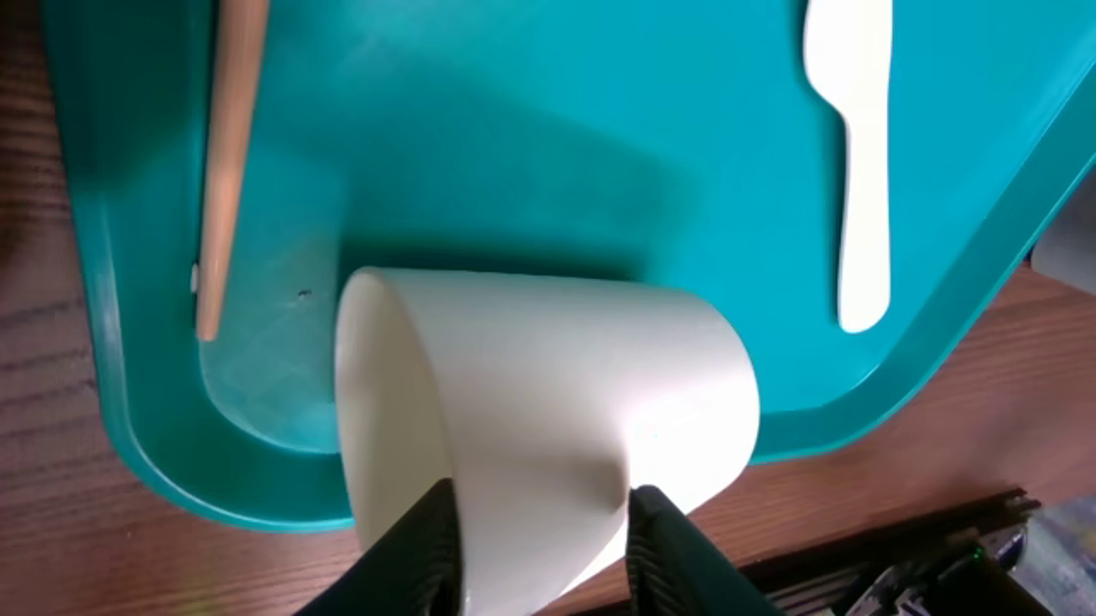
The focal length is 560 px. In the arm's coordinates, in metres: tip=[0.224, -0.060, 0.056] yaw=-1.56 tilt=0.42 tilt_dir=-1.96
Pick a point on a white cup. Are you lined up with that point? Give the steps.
White cup: pixel (557, 390)
Spot straight below the gripper: (544, 506)
Offset right in the picture: about 0.008 m
Offset up in the picture: about 0.012 m
Picture right, in the arm's axes = (cos(yaw), sin(yaw)) = (cos(-1.56), sin(-1.56)) = (0.011, -1.000)
Picture up, in the arm's axes = (-sin(yaw), cos(yaw)) = (1.000, 0.011)
Move = offset right * picture right + offset up * picture up = 0.008 * (0.011, -1.000) + 0.012 * (1.000, 0.011) = (0.012, -0.008) m
New position = tip + move = (0.224, -0.060) + (0.012, -0.008) = (0.236, -0.068) m
Distance to move = sqrt(0.012^2 + (-0.008)^2) = 0.014 m
Lined up (within 0.02 m)? 0.014 < 0.02, so yes
